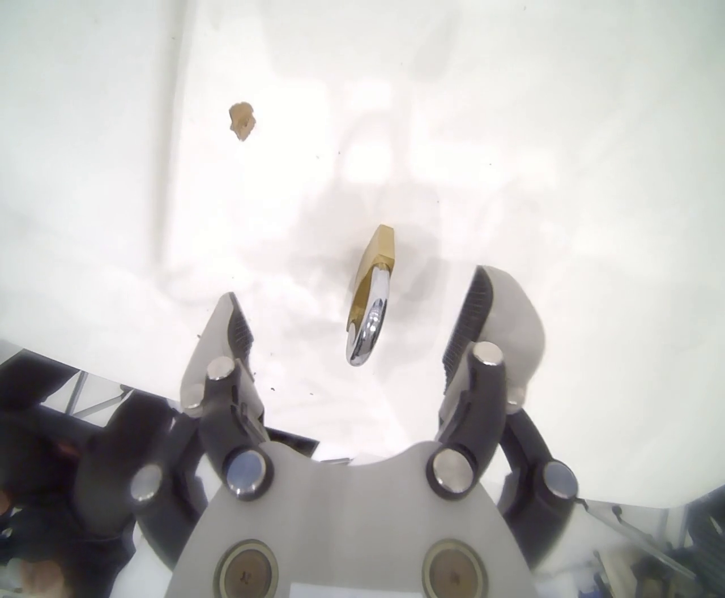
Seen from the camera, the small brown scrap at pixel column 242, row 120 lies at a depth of 11.0 centimeters.
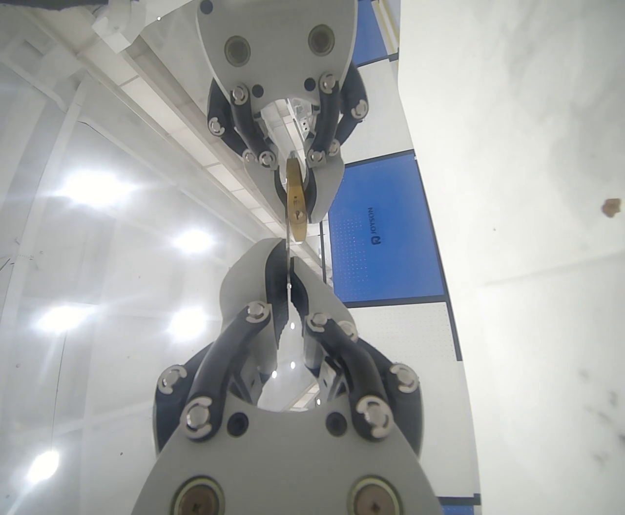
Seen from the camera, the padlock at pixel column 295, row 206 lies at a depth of 13.9 centimeters.
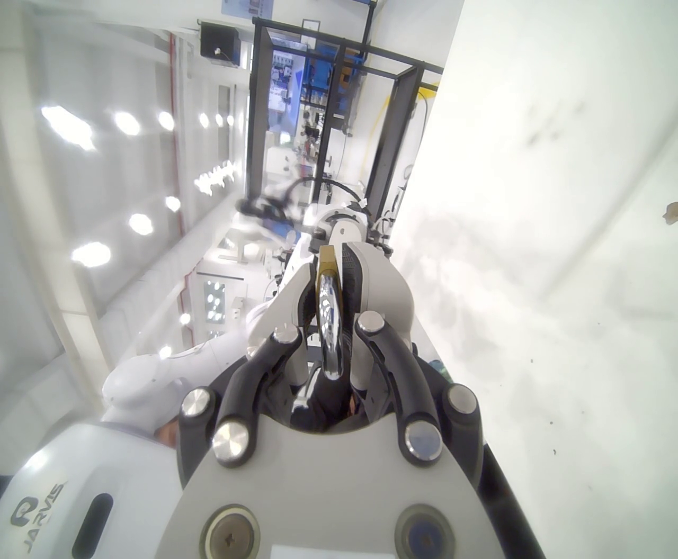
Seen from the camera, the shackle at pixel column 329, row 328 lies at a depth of 10.5 centimeters.
